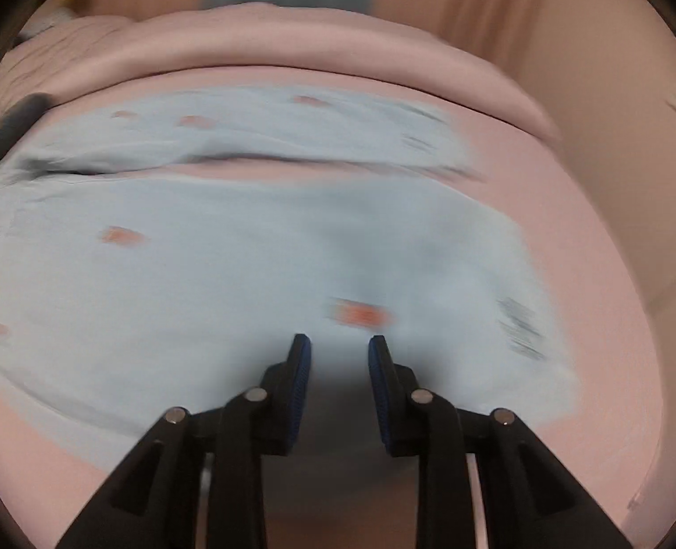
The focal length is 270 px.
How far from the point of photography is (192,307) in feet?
0.355

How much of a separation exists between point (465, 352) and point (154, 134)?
279 mm

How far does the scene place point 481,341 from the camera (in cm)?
12.1

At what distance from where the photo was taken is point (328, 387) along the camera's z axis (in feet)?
0.330

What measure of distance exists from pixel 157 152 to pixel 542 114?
567mm

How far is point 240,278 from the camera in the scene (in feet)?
0.394

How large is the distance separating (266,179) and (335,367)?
115 mm

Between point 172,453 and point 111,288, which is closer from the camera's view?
point 172,453

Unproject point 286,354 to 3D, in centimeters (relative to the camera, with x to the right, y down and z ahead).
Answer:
(-2.0, 3.2, 10.5)

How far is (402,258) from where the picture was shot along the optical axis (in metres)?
0.140

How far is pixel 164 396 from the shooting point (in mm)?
85

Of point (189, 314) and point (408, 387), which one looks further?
point (189, 314)

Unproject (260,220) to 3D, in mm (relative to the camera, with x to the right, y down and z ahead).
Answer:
(-41, -29, 140)

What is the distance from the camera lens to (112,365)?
0.279 ft

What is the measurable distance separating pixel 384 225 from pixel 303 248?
1.86 inches

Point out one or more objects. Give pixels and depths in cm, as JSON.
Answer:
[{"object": "rolled pink blanket", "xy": [299, 49], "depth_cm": 26.4}]

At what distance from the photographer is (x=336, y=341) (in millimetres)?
112

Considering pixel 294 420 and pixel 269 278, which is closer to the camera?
pixel 294 420
